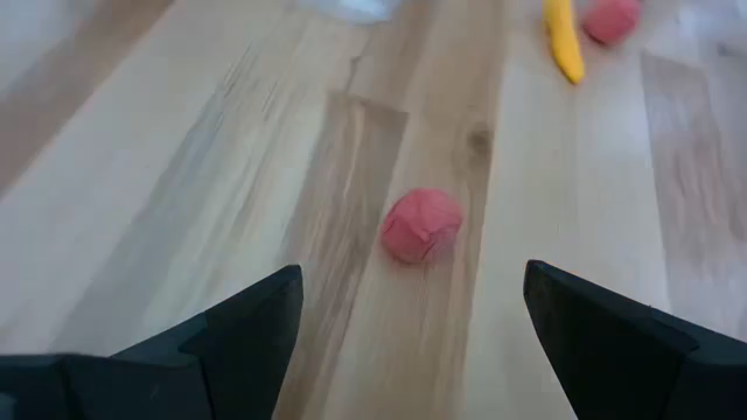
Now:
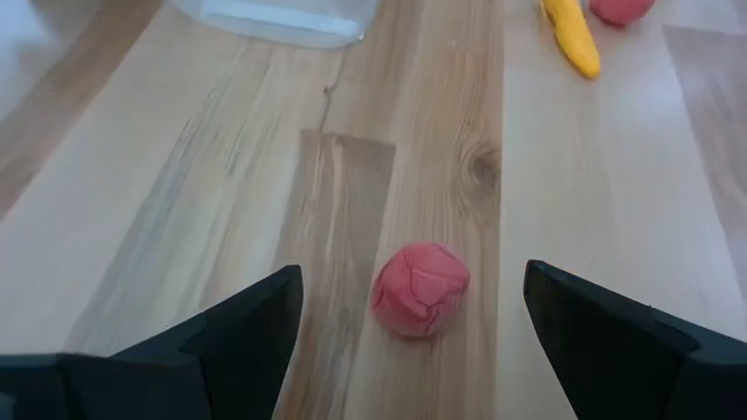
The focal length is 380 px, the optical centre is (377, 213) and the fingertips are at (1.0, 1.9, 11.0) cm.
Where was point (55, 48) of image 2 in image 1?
out of view
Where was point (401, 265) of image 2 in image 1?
[412, 201]
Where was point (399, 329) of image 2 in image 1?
[401, 254]
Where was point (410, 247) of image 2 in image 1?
[419, 190]
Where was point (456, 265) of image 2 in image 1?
[454, 206]
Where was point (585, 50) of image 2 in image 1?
[572, 59]
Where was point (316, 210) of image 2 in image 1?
[338, 159]
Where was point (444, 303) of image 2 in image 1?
[442, 234]
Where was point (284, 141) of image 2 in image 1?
[313, 98]
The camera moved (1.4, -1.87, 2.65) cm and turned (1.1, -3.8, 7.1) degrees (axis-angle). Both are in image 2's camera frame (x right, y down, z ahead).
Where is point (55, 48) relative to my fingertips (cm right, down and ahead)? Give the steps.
In image 1: out of view, so can't triangulate
Estimated depth ≈ 17.4 cm
Right of the camera ≈ -14.9 cm
Down from the camera ≈ -7.7 cm
Offset = (right, down, depth) - fingertips = (-14.9, -7.7, 17.4) - (1.0, 1.9, 11.0) = (-15.9, -9.6, 6.4) cm
If I closed now, would that point be between the fingertips? no
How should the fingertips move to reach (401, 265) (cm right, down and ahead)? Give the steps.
In image 1: (412, 201)
Lens distortion: small
Corrected for the turn = (412, 201) rotated by (-1.1, 3.8, -7.1) degrees = (436, 202)
Shift in y = 202 - 265 = -63 px
Pixels from centre = 202 - 213 = -11 px
Depth = (focal length × move down - pixels from centre × move ahead) / shift = (380 × (-1.87) - (-11) × 2.65) / (-63) = (-710.6 - (-29.15)) / (-63) = -681.45 / (-63) = 10.8 cm
Right of the camera = (x - centre x) × depth / focal length = (401 - 377) × 10.8 / 380 = 0.7 cm
Down from the camera = (y - centre y) × depth / focal length = (265 - 213) × 10.8 / 380 = 1.5 cm
Offset = (right, down, depth) - fingertips = (0.7, 1.5, 10.8) - (1.0, 1.9, 11.0) = (-0.3, -0.4, -0.2) cm
If I closed now, would that point be between the fingertips? yes
